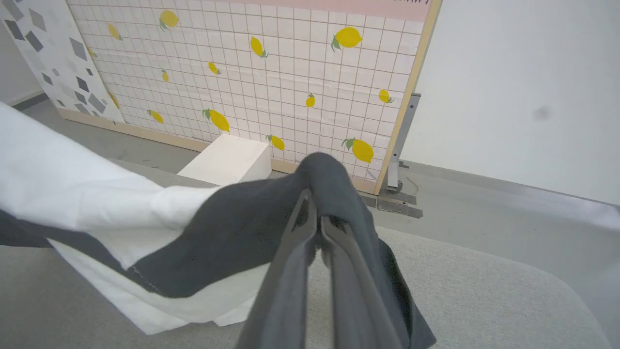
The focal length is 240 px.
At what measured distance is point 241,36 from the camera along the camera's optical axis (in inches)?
29.01

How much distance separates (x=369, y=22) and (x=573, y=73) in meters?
0.653

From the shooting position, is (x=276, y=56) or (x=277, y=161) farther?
(x=277, y=161)

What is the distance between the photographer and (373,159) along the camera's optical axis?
2.866 ft

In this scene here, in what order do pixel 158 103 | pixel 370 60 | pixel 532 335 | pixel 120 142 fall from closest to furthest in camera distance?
1. pixel 532 335
2. pixel 370 60
3. pixel 158 103
4. pixel 120 142

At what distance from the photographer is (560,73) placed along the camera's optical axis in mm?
693

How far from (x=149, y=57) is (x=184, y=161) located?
0.439m

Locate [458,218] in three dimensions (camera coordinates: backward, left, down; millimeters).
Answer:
(-915, -576, 178)

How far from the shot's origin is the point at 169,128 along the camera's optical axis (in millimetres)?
1112

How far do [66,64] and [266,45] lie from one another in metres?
1.029

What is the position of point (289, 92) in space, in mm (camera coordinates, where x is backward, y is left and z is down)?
(-811, 68, -272)

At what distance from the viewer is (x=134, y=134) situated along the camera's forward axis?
1.221 metres

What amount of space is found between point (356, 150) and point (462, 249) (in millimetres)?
519

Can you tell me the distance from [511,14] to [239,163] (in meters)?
0.958

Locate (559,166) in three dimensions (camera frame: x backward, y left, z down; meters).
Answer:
(-0.862, -0.938, -0.024)

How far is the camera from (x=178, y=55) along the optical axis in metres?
0.845

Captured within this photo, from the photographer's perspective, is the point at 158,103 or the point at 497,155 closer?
the point at 497,155

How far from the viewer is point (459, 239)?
846mm

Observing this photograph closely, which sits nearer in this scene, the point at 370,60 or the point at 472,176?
the point at 370,60

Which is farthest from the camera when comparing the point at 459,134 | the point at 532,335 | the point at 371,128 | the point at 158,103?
the point at 158,103

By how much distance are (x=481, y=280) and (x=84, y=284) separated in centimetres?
57.3

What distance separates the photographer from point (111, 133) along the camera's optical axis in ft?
4.160

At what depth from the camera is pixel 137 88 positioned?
39.72 inches
